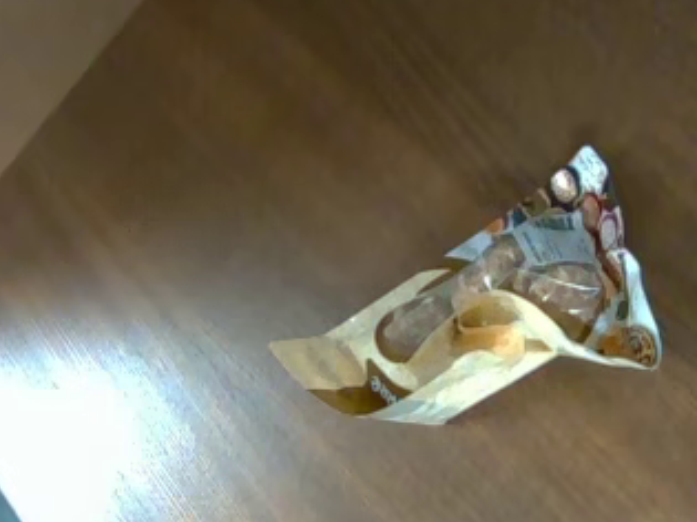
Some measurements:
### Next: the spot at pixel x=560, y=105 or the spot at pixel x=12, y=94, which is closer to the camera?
the spot at pixel x=560, y=105

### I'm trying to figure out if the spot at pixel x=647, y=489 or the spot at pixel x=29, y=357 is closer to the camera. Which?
the spot at pixel x=647, y=489

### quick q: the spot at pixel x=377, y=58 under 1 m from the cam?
yes

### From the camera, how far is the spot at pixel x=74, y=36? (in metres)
0.538 m

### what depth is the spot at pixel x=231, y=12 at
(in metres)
0.526 m

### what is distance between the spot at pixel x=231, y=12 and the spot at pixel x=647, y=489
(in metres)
0.415 m

